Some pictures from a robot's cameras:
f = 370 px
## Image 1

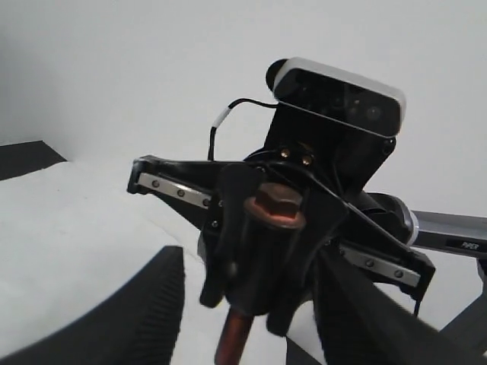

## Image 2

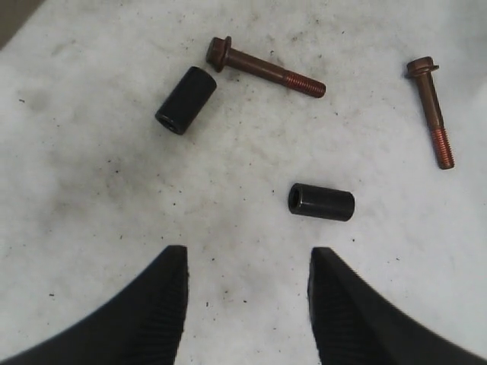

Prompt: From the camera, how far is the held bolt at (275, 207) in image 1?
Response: 0.116 metres.

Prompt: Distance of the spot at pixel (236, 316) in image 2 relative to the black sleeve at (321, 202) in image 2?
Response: 0.076 metres.

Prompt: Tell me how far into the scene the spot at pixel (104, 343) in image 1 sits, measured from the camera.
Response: 0.066 metres.

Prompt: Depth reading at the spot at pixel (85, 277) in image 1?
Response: 0.550 metres.

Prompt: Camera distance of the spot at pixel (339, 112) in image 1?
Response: 0.208 metres.

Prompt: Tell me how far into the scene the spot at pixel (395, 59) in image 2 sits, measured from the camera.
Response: 0.251 metres.

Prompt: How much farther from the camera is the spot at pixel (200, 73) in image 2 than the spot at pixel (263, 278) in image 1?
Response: 0.079 metres.

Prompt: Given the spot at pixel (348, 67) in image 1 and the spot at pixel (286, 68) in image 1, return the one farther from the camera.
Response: The spot at pixel (348, 67) in image 1.

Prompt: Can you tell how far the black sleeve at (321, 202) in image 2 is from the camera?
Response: 0.205 metres.

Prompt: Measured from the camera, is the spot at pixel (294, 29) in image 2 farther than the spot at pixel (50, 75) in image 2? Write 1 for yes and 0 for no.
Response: 1

